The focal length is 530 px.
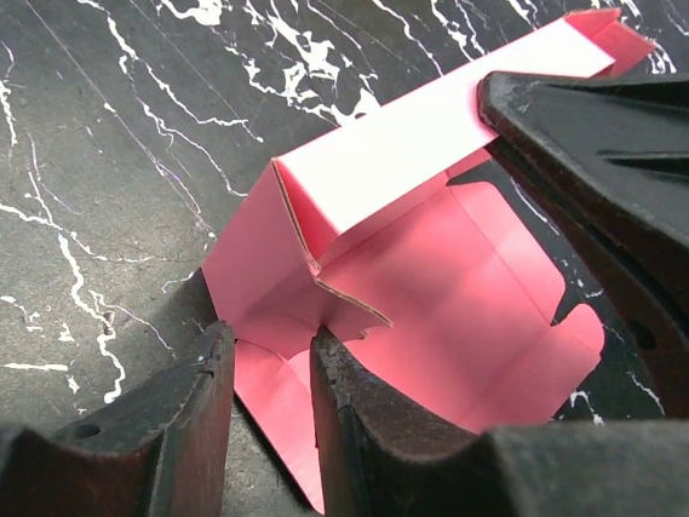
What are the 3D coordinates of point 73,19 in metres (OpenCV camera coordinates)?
(-0.100, -0.088, 0.183)

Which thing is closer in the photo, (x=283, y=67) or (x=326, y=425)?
(x=326, y=425)

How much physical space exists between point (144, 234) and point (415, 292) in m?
0.113

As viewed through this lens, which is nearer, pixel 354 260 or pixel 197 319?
pixel 197 319

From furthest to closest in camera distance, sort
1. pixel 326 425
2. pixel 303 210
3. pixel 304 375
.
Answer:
pixel 304 375
pixel 303 210
pixel 326 425

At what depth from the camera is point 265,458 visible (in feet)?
0.574

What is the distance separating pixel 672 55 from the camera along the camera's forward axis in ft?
1.384

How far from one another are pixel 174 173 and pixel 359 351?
9.7 cm

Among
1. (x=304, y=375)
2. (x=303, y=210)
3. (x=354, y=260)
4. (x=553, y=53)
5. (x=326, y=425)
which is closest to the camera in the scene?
(x=326, y=425)

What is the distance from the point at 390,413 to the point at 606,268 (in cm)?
9.2

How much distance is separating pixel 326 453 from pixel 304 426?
8.3cm

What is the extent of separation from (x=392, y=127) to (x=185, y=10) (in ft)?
0.414

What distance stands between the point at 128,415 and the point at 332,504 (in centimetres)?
4.0

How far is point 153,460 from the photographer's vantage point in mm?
56

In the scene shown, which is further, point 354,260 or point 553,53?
point 354,260

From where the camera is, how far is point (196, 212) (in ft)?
0.614

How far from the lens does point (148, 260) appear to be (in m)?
0.173

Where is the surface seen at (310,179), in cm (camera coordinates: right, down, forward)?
(-0.8, -1.8, 12.2)

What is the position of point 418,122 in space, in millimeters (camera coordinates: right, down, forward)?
(19, -35, 141)

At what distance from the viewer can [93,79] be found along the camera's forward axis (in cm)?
18.1

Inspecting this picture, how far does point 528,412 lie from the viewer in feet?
0.773

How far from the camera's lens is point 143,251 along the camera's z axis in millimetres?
173

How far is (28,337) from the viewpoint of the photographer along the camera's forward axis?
14.7 cm
